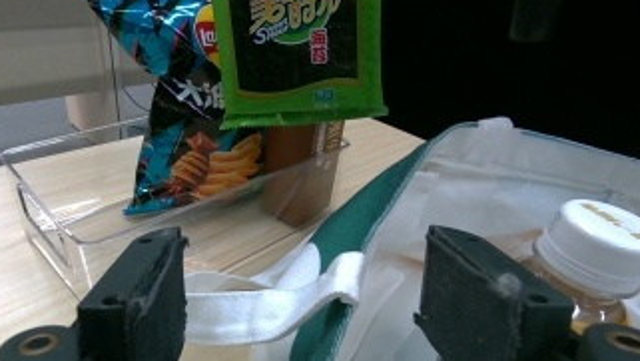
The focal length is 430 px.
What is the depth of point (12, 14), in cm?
133.2
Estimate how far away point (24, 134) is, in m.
2.01
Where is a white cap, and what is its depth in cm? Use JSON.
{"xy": [601, 246], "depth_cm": 13.0}
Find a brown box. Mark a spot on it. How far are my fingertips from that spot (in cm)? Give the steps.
Where the fingertips would meet: at (307, 254), depth ≈ 11.4 cm
Brown box: at (302, 146), depth ≈ 36.7 cm
Forward = object depth - fingertip depth = 36.7 - 11.4 = 25.3 cm
Right of the fingertips ≈ 1.7 cm
Down from the fingertips ≈ -7.4 cm
Distance = √(forward² + right² + down²) = √(25.3² + 1.7² + (-7.4)²) = 26.4 cm
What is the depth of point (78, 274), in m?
0.29
